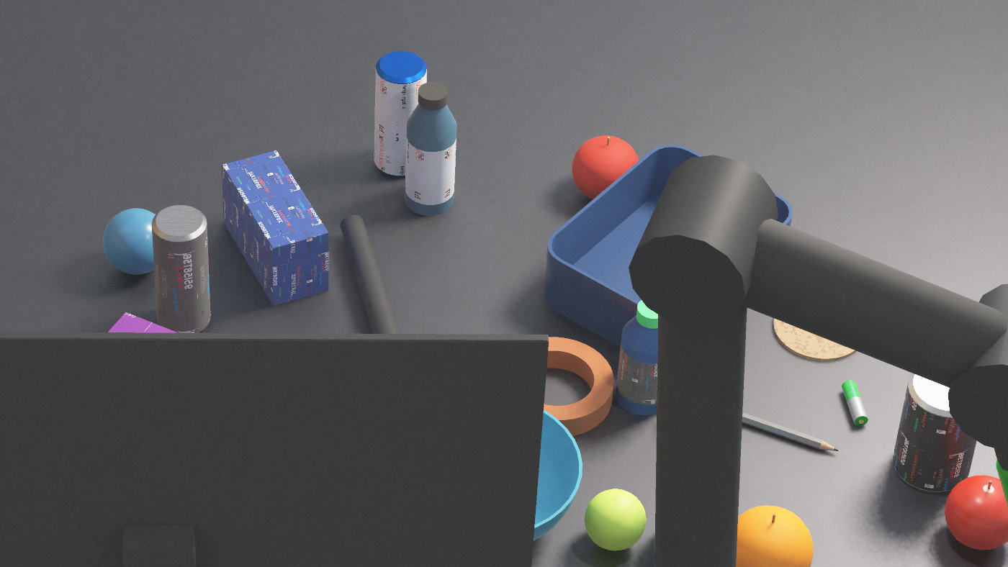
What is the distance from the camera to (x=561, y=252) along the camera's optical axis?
2.789 meters

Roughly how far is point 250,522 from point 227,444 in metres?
0.091

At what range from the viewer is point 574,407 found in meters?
2.646

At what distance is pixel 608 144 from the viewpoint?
286.9 cm

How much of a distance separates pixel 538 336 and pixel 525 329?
2.304 ft

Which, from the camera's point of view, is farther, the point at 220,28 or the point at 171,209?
the point at 220,28

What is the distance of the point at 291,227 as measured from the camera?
2.735 m

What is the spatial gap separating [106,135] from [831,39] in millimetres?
826

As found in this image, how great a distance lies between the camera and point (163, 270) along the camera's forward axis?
2669mm

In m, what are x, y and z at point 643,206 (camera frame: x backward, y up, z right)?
(-2.898, 0.081, 0.147)

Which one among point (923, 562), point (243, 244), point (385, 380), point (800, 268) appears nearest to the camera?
point (800, 268)

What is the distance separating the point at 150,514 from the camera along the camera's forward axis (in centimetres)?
216.4

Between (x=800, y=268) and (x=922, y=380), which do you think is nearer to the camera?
(x=800, y=268)

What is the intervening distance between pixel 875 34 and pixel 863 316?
1.289 meters

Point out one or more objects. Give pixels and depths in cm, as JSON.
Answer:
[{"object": "ball", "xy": [615, 519], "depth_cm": 250.8}]

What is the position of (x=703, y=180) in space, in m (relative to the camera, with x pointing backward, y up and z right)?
(-1.893, 0.071, 0.137)

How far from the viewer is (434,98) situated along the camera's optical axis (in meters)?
2.787

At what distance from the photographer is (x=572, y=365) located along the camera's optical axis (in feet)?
8.890
